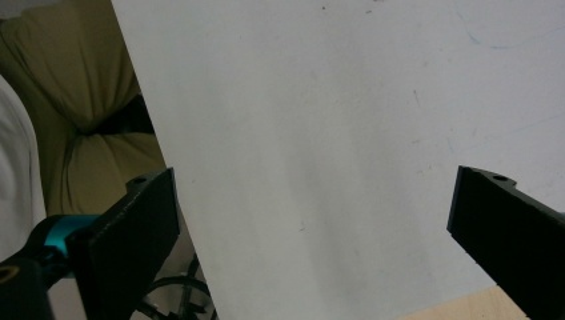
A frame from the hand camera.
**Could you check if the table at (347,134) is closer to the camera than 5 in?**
No

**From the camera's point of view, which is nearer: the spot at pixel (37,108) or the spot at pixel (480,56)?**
The spot at pixel (480,56)

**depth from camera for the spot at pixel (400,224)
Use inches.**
10.3 in

